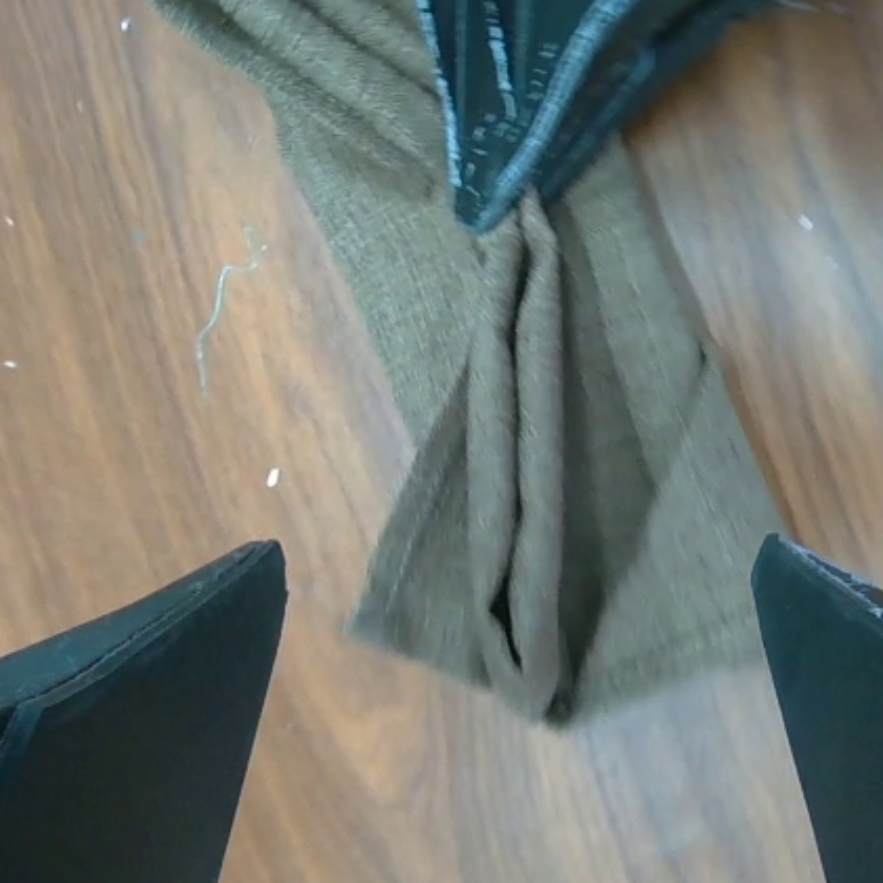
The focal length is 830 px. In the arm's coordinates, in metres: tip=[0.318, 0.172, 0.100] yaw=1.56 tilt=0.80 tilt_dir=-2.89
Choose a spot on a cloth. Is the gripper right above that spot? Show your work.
Cloth: at (584, 514)
Going straight down, the gripper lands at: (594, 494)
Offset right in the image ~ -0.003 m
Offset up in the image ~ -0.005 m
Image right, in the arm's axes = (cos(yaw), sin(yaw)) = (cos(1.56), sin(1.56)) = (0.011, 1.000)
Image up, in the arm's axes = (-sin(yaw), cos(yaw)) = (-1.000, 0.011)
Move = offset right * image right + offset up * image up = -0.003 * (0.011, 1.000) + (-0.005) * (-1.000, 0.011) = (0.005, -0.003) m
New position = tip + move = (0.318, 0.172) + (0.005, -0.003) = (0.323, 0.169) m
Distance to move = sqrt(0.005**2 + (-0.003)**2) = 0.006 m
Lined up (within 0.02 m)? 0.006 < 0.02, so yes
